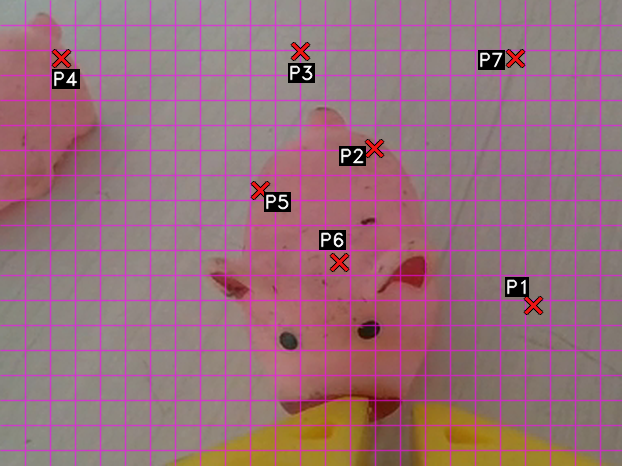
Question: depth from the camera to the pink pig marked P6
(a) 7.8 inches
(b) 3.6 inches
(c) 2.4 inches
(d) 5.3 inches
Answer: b

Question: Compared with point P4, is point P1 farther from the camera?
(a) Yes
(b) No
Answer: b

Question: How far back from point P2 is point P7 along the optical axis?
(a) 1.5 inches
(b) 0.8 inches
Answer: a

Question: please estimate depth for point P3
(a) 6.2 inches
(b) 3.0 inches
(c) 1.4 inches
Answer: a

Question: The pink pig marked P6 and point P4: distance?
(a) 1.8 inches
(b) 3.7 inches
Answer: b

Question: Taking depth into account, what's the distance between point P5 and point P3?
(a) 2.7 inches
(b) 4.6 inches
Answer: a

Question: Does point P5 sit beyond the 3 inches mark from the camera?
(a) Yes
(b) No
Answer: a

